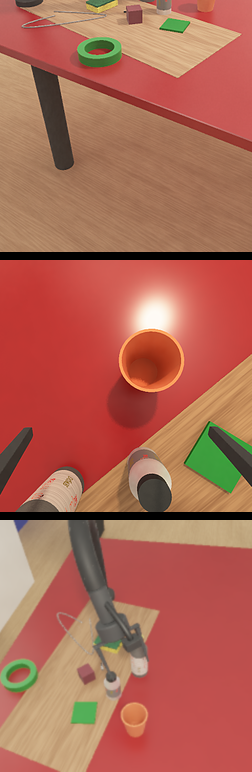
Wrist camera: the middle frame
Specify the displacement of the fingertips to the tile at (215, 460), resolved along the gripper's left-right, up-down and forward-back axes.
14 centimeters right, then 12 centimeters down, then 11 centimeters forward.

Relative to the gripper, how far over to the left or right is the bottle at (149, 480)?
3 centimeters right.

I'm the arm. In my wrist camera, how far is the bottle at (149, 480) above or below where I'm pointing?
8 centimeters down.

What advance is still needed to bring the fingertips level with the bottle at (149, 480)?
4 centimeters.

